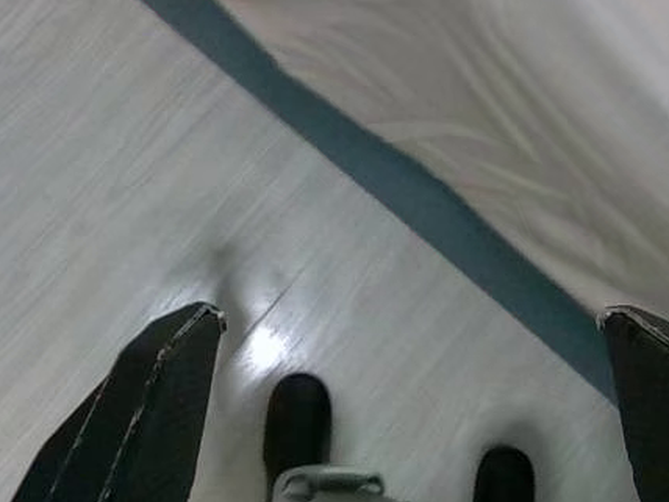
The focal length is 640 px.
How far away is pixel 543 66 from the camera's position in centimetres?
36.5

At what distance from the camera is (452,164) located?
0.482 m

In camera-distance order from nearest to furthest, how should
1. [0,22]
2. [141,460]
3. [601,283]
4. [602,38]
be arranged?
[141,460]
[602,38]
[601,283]
[0,22]

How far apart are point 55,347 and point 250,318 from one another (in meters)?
0.186

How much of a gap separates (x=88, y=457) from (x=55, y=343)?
60.8 centimetres

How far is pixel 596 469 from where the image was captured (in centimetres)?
67.8

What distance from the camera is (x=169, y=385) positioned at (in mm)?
87

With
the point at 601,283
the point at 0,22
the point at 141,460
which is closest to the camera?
the point at 141,460

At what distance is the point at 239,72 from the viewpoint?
26.42 inches

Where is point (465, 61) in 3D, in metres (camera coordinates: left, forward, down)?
(-0.081, 0.394, -0.116)

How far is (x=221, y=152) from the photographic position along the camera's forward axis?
2.182 ft

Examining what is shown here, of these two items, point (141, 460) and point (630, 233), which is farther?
point (630, 233)

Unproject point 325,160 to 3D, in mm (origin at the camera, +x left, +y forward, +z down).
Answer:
(7, 678, -94)

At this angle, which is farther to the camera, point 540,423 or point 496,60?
point 540,423

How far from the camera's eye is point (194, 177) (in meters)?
0.660

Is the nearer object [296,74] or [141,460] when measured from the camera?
[141,460]

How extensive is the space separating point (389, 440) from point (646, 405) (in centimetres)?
59.5

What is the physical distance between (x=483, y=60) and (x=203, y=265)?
370 mm

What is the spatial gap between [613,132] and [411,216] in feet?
1.063

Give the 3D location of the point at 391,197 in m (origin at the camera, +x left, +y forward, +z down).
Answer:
(-0.062, 0.679, -0.055)

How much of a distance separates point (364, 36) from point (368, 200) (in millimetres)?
267

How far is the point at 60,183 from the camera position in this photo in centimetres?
64.5

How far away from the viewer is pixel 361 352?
0.666 metres
